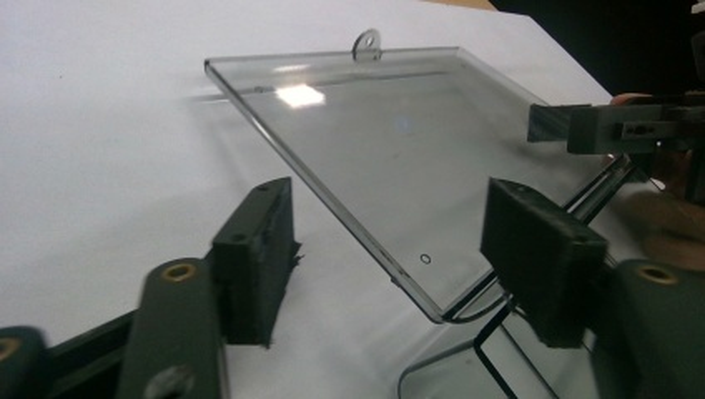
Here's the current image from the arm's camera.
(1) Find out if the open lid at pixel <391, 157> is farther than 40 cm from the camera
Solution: No.
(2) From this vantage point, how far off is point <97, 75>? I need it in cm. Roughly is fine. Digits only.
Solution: 13
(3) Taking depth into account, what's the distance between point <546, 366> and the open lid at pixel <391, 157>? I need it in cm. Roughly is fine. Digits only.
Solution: 11
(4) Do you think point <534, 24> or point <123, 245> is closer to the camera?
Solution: point <123, 245>
